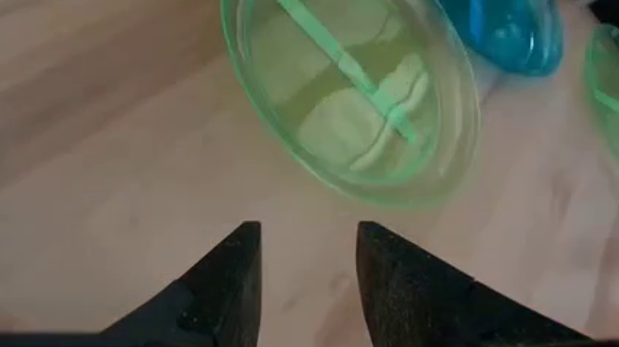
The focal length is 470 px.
Prompt: The spot at pixel (515, 309) is how far from the camera? Roughly is fine.
Response: around 68 mm

Prompt: Given the spot at pixel (555, 254) and the spot at pixel (388, 183), return the one closer to the camera.
Response: the spot at pixel (388, 183)

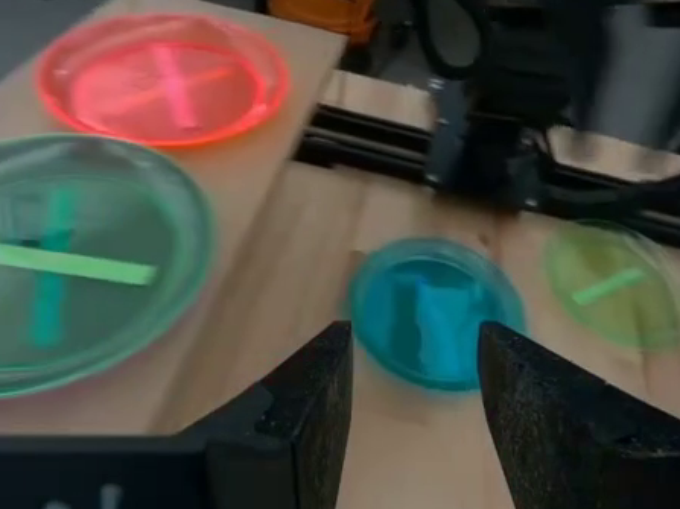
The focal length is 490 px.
Prompt: The spot at pixel (93, 196) is how far from the camera? Roughly is fine.
Response: around 272 mm

Prompt: Given the spot at pixel (583, 32) and the spot at pixel (359, 14), return the one closer to the camera.
Response: the spot at pixel (583, 32)

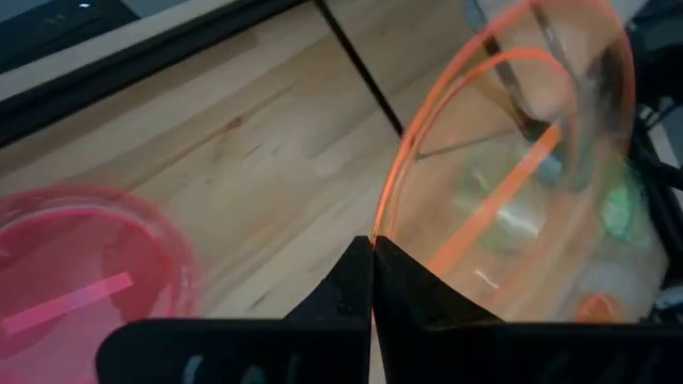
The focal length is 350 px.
Prompt: The spot at pixel (90, 108) is how far from the camera? Roughly is fine.
Response: around 252 mm

Prompt: Given the spot at pixel (90, 225) and the spot at pixel (449, 306), return the one closer to the camera.
Response: the spot at pixel (449, 306)

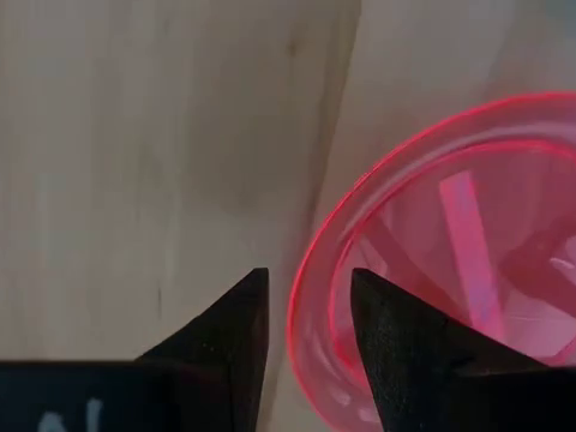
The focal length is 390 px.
Prompt: The spot at pixel (438, 18) is how far from the camera? Roughly is fine.
Response: around 121 mm

Prompt: Given the spot at pixel (75, 172) and the spot at pixel (322, 366), return the one closer to the camera.
Response: the spot at pixel (75, 172)

